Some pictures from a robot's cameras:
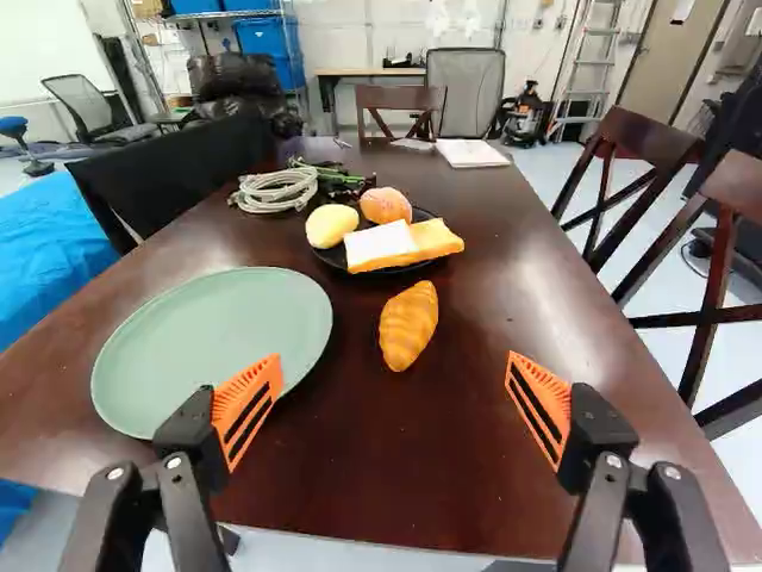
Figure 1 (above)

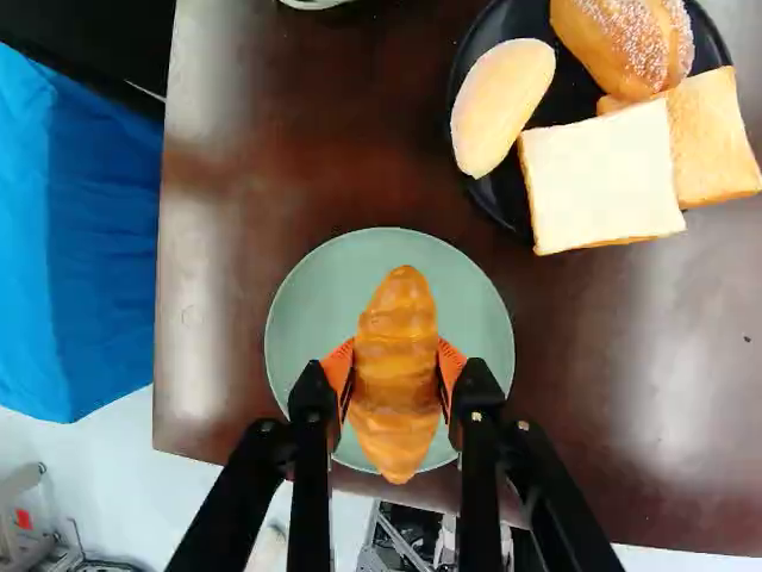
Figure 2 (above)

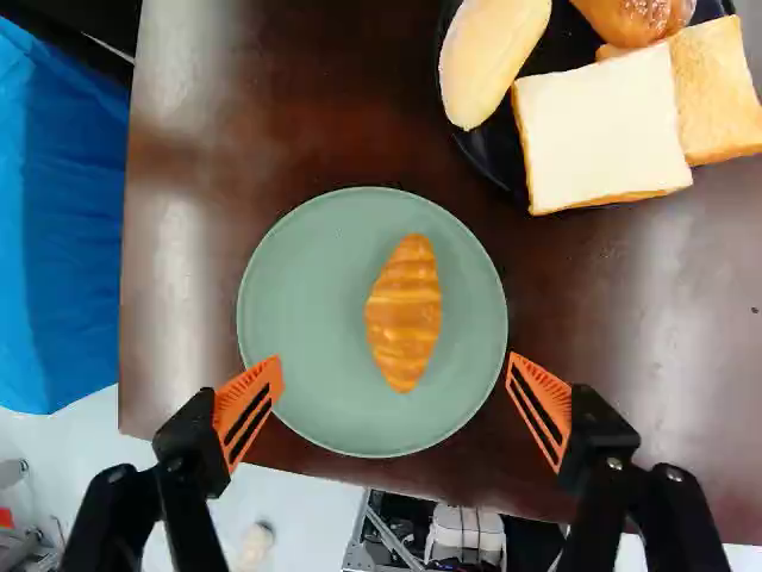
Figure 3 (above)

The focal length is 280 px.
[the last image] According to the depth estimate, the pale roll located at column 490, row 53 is 20.1 centimetres from the camera.
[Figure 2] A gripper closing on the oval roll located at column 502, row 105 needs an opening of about 6.0 centimetres.
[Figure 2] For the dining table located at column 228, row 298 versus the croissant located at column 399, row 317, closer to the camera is the croissant.
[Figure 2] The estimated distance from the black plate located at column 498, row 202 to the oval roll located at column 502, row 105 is 8.1 centimetres.
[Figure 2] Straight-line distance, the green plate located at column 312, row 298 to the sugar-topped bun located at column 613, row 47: 33.3 centimetres.
